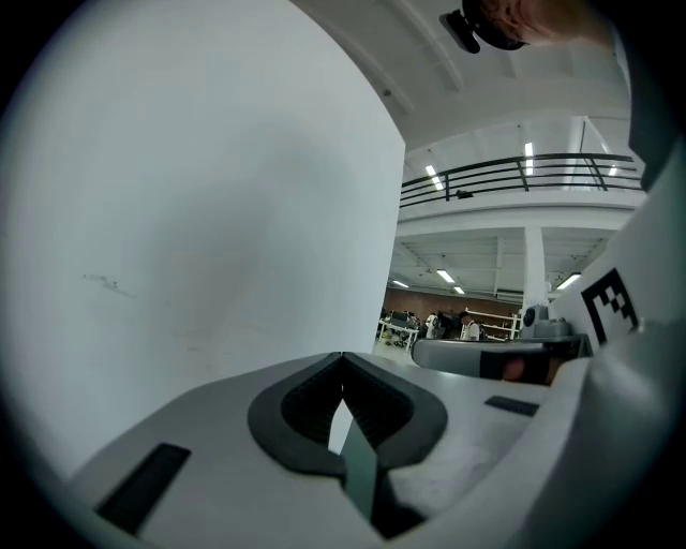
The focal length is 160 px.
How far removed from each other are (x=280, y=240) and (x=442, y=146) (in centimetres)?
606.9

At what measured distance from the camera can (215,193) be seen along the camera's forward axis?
10.15 inches

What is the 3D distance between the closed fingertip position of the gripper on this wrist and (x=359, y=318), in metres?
0.449

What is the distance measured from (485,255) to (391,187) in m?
3.504

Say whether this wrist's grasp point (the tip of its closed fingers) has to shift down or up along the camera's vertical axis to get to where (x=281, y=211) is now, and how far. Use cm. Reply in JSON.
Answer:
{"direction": "up", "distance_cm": 19.9}

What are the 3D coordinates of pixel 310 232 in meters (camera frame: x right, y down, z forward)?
(-0.084, -0.107, 0.406)

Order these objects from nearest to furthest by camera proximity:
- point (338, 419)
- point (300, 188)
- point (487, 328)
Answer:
1. point (300, 188)
2. point (338, 419)
3. point (487, 328)

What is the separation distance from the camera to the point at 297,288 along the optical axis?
15.35 inches

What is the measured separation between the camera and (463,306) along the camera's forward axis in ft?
17.785

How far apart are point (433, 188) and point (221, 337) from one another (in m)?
3.794

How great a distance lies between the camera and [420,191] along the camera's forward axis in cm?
302.8

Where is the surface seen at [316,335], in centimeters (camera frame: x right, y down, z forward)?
(-7.2, 17.2, 43.1)

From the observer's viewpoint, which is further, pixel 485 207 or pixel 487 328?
pixel 487 328

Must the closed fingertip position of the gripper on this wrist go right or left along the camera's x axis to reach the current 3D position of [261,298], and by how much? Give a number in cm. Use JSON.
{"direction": "left", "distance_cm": 18.9}

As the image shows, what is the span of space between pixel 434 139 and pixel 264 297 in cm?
454.8

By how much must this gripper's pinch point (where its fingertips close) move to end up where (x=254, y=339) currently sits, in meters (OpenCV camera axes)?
(-0.206, 0.095, 0.212)

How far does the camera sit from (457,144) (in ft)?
11.238

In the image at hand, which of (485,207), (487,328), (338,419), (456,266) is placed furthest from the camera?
(487,328)

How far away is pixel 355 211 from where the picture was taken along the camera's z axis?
508 mm

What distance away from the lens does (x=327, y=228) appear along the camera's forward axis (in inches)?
17.35

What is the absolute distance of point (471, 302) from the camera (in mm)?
5241

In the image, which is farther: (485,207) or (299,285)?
(485,207)

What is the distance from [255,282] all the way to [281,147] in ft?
1.122

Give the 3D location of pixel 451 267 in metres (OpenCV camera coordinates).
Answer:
(3.101, -0.169, 4.080)

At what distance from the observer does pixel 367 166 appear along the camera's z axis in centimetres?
54.1

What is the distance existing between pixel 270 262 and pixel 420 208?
2709mm

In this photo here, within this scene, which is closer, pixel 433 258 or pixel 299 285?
pixel 299 285
